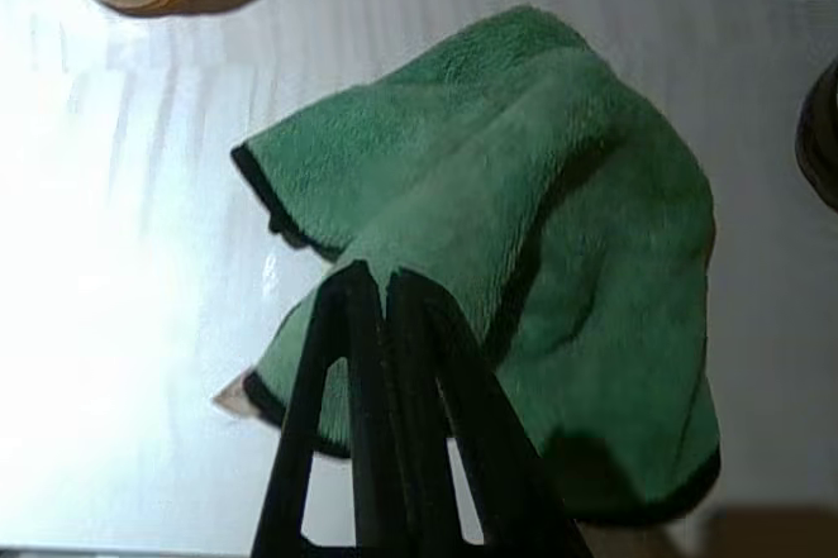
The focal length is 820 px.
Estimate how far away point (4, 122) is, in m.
0.365
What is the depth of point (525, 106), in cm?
25.6
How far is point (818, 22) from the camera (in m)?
0.314
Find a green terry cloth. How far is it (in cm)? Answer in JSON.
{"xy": [493, 172], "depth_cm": 24.8}
